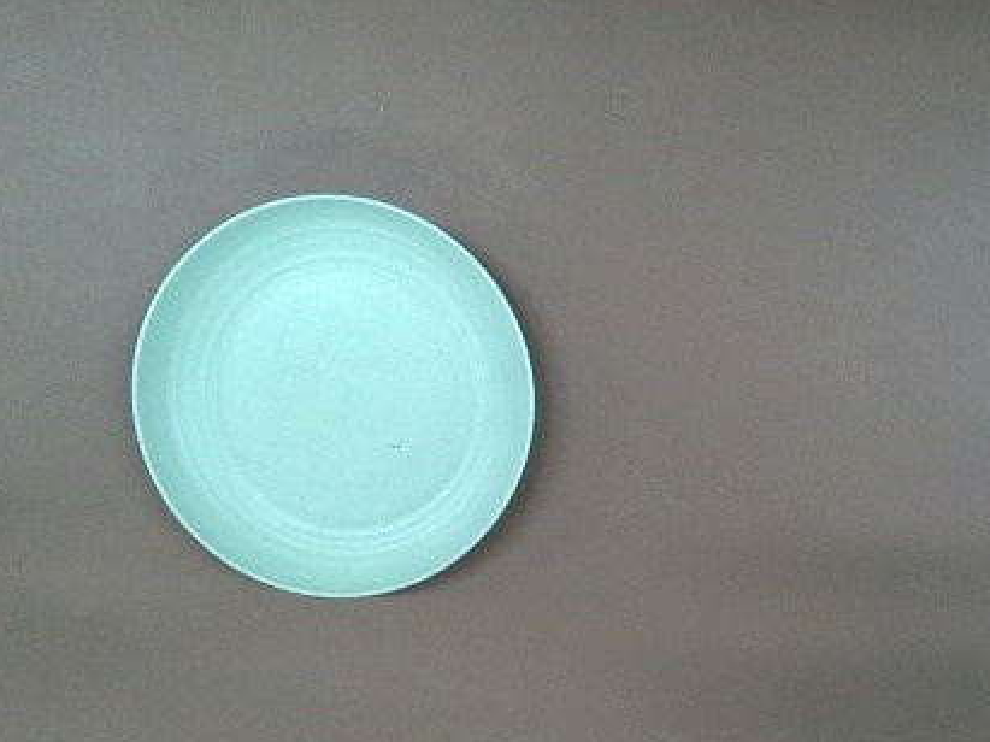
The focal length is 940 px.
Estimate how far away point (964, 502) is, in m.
0.55
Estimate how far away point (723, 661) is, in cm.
56.9
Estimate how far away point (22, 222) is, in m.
0.53
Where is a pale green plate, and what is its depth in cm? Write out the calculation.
Pixel: (333, 379)
Endpoints: (133, 396), (533, 396)
Apparent size = 533 - 133 = 400 px
True size ≈ 22.7 cm
Distance = focal length · true size / apparent size = 940 · 22.7 / 400 = 53.3 cm
